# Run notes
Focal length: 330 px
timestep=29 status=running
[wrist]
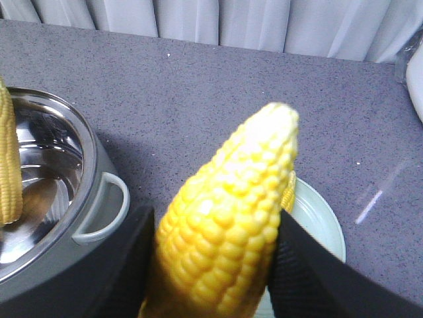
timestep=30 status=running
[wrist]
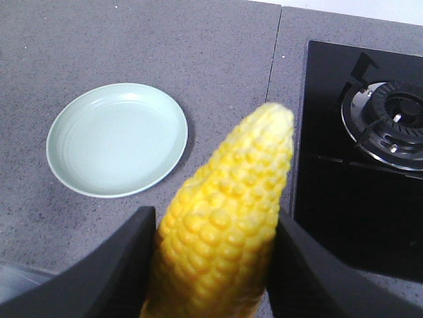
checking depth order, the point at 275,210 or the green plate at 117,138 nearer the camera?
the point at 275,210

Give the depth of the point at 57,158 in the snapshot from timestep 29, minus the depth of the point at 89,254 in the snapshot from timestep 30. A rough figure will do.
343 mm

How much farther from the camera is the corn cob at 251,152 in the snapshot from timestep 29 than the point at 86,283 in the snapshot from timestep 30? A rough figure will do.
32 mm

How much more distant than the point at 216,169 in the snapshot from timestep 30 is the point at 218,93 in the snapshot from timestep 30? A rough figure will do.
approximately 445 mm

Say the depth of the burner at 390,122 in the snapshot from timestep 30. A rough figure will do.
approximately 479 mm

